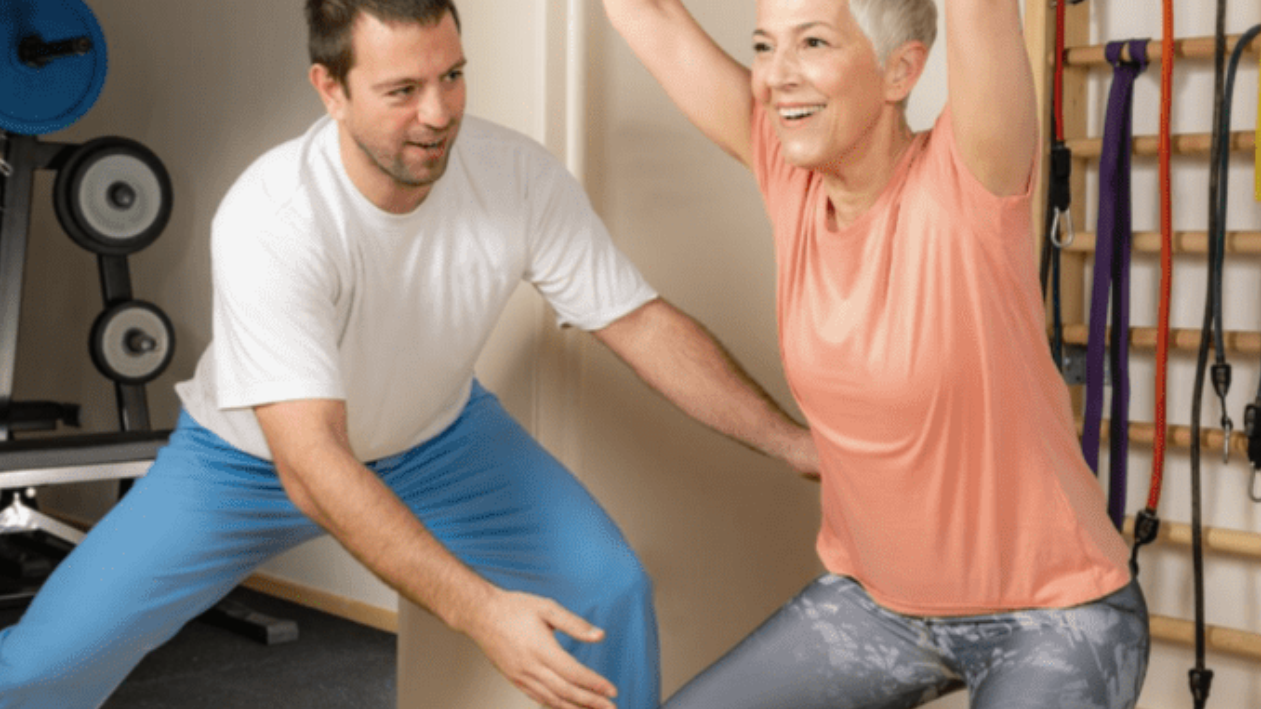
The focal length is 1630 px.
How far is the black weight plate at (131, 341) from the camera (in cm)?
447.7
